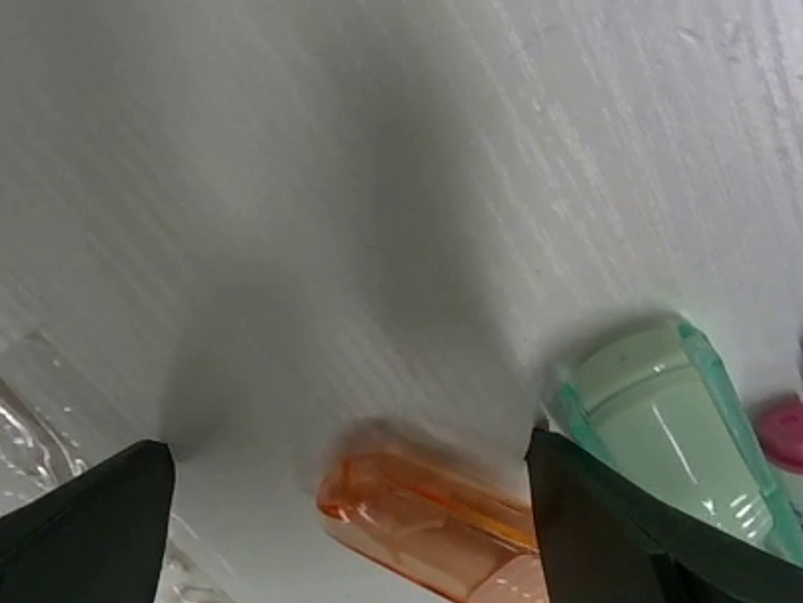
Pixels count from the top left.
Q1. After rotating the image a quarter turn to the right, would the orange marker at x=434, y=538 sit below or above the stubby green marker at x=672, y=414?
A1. Above

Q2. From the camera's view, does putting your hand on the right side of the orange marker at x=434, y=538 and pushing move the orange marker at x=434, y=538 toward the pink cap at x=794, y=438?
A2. No

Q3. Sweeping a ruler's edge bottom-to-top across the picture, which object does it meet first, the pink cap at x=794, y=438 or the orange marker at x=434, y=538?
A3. The orange marker

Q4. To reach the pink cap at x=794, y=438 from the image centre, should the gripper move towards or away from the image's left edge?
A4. Away from

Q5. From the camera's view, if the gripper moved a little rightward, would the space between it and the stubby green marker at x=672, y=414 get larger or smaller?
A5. Smaller

